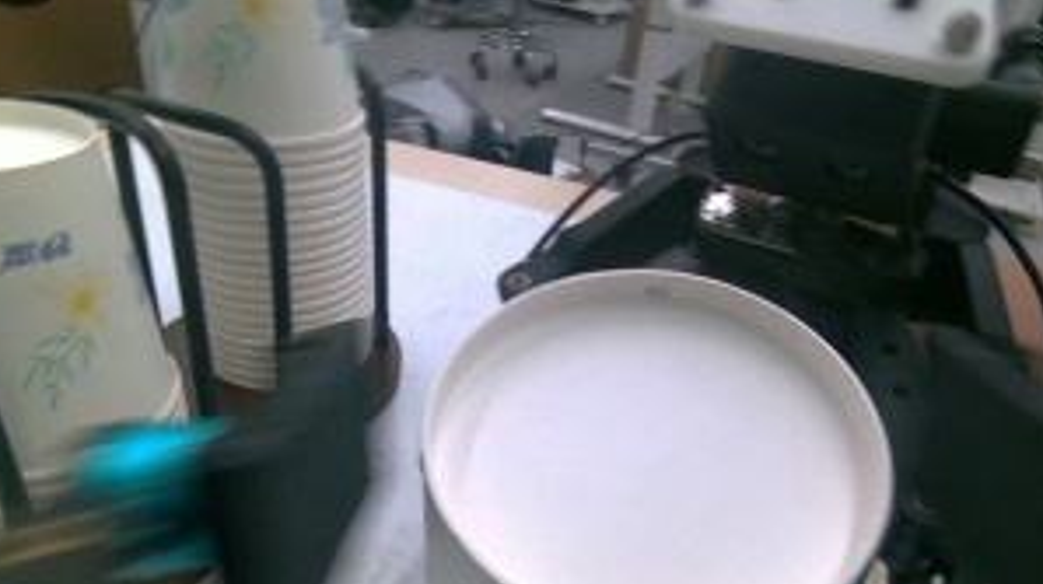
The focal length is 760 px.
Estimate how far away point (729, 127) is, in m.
0.145
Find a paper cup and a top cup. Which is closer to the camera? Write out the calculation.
Paper cup: pixel (659, 477), depth ≈ 8.8 cm
Top cup: pixel (257, 61), depth ≈ 24.5 cm
Compare the depths: 8.8 < 24.5
Answer: paper cup
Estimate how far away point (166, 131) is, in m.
0.254
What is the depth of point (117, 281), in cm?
19.9
